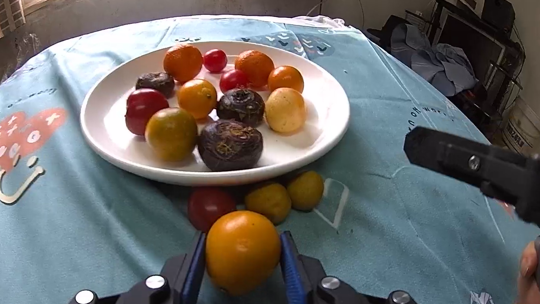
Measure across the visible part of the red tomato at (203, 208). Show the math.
Actual size ≈ 2.8 cm
Opposite edges: (189, 220), (225, 190)
Apparent size = sqrt((225 - 189)^2 + (220 - 190)^2) = 47 px
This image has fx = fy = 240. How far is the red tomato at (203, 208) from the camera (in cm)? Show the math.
Distance = focal length * actual size / apparent size = 240 * 2.8 / 47 = 14.3 cm
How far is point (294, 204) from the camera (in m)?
0.158
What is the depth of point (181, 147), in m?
0.157
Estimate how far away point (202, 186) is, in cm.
14.4
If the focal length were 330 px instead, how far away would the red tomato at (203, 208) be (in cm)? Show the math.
Distance = focal length * actual size / apparent size = 330 * 2.8 / 47 = 19.7 cm
